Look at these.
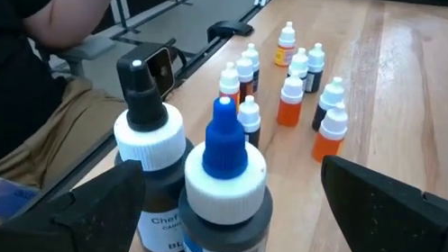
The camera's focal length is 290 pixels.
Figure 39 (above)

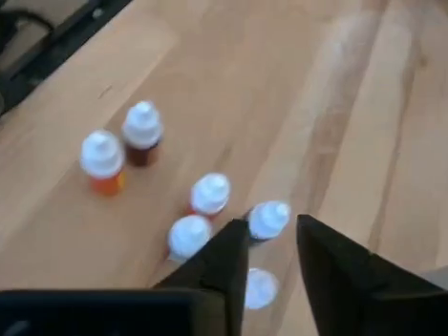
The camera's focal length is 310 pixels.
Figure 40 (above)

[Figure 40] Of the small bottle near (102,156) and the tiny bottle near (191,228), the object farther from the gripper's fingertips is the small bottle.
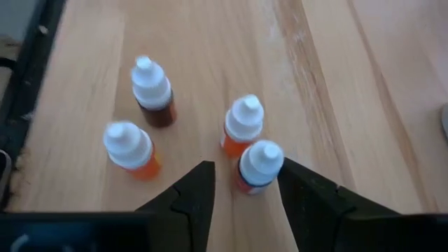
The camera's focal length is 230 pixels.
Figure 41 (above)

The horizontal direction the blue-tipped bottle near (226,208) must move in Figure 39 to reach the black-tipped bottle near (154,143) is left.
